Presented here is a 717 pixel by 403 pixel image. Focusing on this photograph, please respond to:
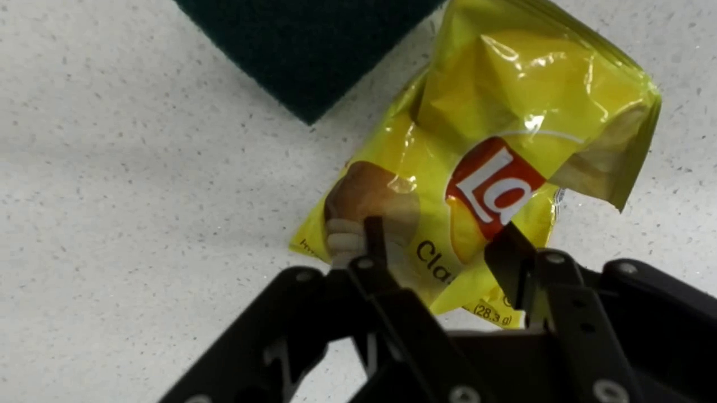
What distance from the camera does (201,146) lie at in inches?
7.81

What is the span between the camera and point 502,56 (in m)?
0.125

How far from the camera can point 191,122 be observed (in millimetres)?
192

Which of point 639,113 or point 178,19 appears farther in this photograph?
point 178,19

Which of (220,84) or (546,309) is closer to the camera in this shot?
(546,309)

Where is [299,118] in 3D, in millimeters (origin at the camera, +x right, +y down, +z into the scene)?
(-26, -34, 171)

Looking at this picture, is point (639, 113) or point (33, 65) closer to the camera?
point (639, 113)

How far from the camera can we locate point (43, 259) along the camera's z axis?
0.803ft

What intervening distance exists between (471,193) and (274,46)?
9.1 cm

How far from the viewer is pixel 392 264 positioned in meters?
0.152

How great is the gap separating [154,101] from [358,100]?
0.093 metres

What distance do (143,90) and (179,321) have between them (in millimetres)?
151

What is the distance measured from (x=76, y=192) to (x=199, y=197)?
6.7cm

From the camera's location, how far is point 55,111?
19.3 centimetres

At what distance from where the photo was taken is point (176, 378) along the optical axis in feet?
0.974

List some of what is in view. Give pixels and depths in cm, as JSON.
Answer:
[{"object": "bag", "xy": [476, 163], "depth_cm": 14.2}, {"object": "counter", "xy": [124, 184], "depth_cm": 21.3}]

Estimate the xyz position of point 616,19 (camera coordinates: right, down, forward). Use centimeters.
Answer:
(9.8, -7.0, 15.7)

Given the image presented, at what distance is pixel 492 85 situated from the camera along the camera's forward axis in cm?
12.9
